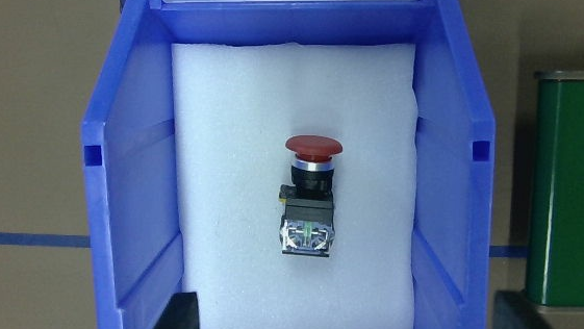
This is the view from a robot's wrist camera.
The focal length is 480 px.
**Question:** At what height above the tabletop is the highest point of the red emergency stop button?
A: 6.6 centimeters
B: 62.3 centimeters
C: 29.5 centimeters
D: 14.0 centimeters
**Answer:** A

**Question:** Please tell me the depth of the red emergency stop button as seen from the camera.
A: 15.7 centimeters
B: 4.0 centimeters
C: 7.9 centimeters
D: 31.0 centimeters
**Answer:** D

